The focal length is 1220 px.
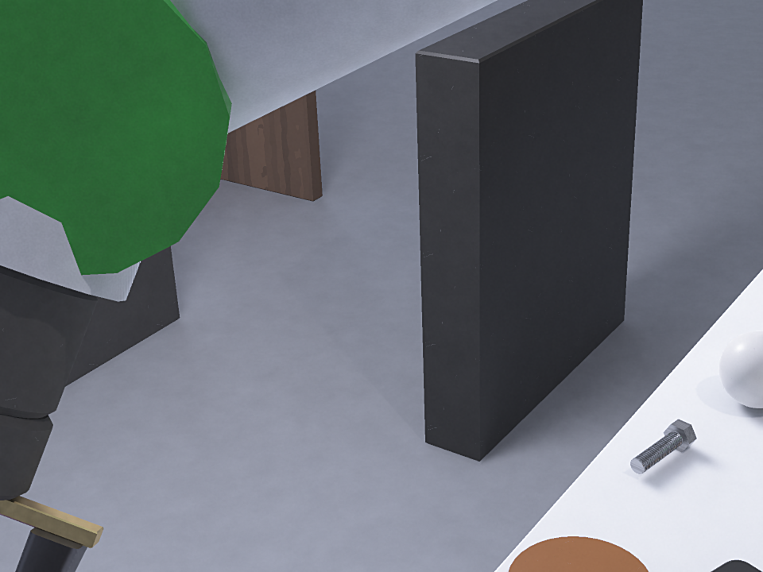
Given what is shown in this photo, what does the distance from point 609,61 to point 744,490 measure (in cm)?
149.3

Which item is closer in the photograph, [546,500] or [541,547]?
[541,547]

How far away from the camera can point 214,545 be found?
76.96 inches

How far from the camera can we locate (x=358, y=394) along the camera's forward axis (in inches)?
92.39

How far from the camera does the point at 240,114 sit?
393mm

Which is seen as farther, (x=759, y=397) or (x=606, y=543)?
(x=759, y=397)

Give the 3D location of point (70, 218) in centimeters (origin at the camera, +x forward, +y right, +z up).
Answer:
(38.4, -9.8, 2.1)

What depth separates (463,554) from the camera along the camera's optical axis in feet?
6.274

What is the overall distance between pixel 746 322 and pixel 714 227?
6.650ft

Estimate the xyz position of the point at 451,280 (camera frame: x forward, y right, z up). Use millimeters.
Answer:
(2001, 115, 8)

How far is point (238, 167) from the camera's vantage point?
3316 millimetres

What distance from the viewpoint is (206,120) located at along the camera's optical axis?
373 mm

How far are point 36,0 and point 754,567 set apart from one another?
55.7cm

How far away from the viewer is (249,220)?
3117 millimetres

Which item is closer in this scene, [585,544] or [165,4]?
[165,4]

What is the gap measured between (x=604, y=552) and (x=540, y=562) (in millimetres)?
41

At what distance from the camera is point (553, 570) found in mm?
742
